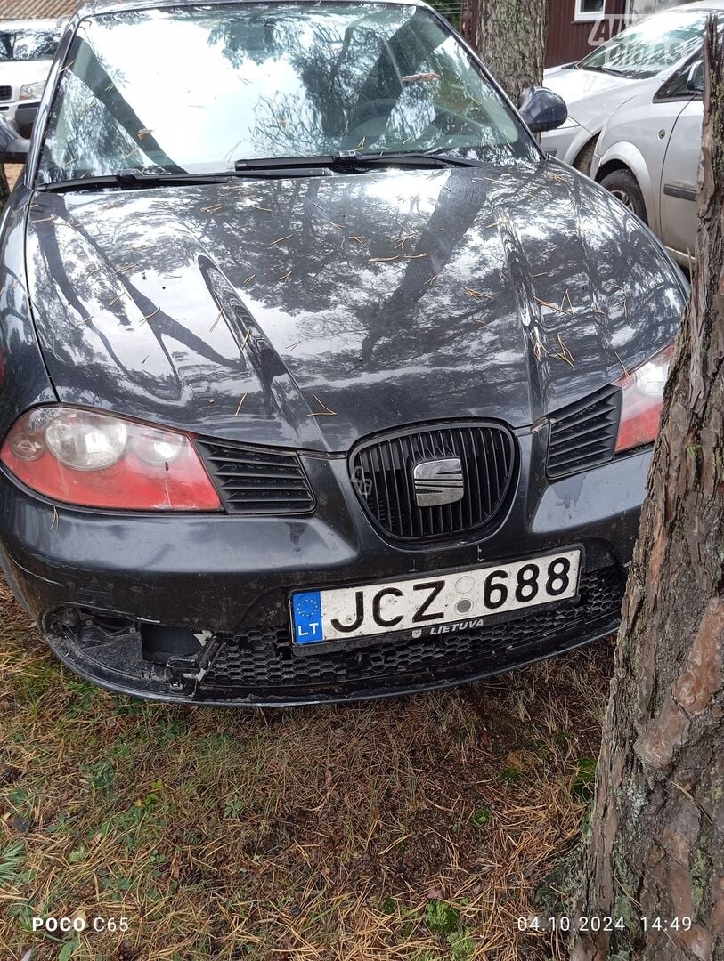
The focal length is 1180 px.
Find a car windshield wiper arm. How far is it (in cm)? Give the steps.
Pixel: (159, 178)
Edges: (38, 185), (323, 172)
Apparent size = √((323 − 38)² + (185 − 172)²) = 285 px
Actual size ≈ 67.5 cm
Depth = focal length × actual size / apparent size = 1180 × 67.5 / 285 = 279.5 cm
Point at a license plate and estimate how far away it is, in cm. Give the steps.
Pixel: (433, 601)
Edges: (294, 624), (577, 575)
Apparent size = √((577 − 294)² + (624 − 575)²) = 287 px
Actual size ≈ 52.7 cm
Depth = focal length × actual size / apparent size = 1180 × 52.7 / 287 = 216.7 cm
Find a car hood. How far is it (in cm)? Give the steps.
Pixel: (345, 301)
Edges: (32, 305), (676, 291)
Apparent size = √((676 − 32)² + (305 − 291)²) = 644 px
Actual size ≈ 129.9 cm
Depth = focal length × actual size / apparent size = 1180 × 129.9 / 644 = 238.0 cm
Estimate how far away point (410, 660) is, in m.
2.279
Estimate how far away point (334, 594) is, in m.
2.111
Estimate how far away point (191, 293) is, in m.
2.366
